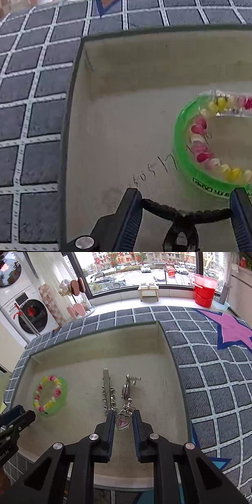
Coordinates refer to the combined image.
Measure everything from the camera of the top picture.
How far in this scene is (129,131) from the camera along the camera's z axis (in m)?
0.175

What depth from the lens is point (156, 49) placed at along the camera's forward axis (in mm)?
197

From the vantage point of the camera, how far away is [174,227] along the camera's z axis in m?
0.116

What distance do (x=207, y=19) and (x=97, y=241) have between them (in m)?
0.252

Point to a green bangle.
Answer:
[187,161]

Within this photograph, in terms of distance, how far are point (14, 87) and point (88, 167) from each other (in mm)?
119

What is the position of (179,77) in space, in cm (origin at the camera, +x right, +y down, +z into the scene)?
(4.2, -3.9, 19.8)

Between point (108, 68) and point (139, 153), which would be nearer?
point (139, 153)

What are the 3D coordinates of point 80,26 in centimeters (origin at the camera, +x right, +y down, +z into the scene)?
(-5.4, -10.8, 26.6)

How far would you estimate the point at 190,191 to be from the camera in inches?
5.63

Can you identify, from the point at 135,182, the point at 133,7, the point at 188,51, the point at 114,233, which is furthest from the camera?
the point at 133,7

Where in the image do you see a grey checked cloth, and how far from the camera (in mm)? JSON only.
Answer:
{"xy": [10, 136], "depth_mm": 190}

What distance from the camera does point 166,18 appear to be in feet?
0.840

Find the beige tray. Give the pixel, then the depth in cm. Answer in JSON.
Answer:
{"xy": [142, 95], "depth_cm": 19.2}

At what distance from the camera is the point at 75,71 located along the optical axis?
174 mm

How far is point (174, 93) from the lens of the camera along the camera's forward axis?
0.189m

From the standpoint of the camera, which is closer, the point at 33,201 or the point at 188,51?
the point at 33,201

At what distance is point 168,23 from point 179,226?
0.685ft

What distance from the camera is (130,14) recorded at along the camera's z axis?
26.8 centimetres

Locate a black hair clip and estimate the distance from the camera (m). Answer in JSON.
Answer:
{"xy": [179, 242], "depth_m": 0.116}

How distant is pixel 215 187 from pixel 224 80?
9.8 centimetres
